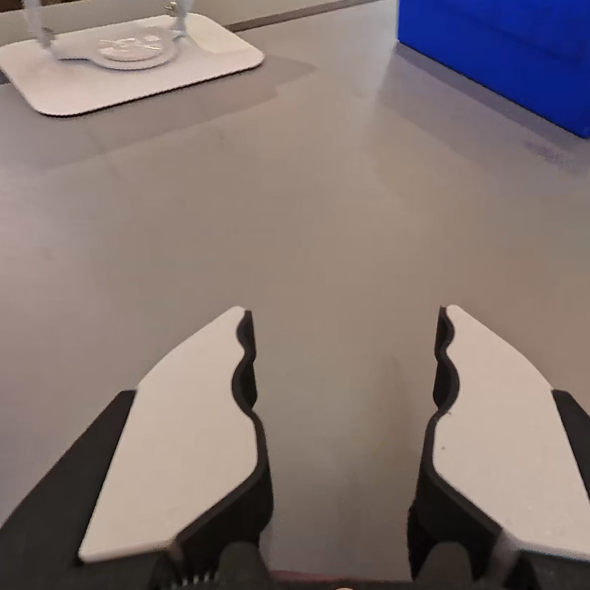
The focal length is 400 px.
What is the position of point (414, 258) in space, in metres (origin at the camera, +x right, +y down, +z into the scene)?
(0.082, -0.023, 0.264)

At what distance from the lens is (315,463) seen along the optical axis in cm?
17.9

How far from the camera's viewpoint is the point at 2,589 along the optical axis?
57mm

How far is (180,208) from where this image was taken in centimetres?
30.7

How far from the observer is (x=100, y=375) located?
218 mm

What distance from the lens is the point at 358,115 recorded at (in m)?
0.391

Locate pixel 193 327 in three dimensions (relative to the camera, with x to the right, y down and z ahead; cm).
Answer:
(-5.5, 2.1, 23.6)

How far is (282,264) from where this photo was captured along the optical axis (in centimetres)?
26.6

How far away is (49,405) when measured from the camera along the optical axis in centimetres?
20.9

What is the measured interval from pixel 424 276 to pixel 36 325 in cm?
22.8

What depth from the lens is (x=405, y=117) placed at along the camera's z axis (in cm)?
38.5

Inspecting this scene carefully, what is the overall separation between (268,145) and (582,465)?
1.118ft

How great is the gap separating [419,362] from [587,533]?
0.160 metres

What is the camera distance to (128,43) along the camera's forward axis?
0.463 m

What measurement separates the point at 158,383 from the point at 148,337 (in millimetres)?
146

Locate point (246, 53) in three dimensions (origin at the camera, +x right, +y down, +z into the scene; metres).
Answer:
(-0.045, -0.252, 0.468)
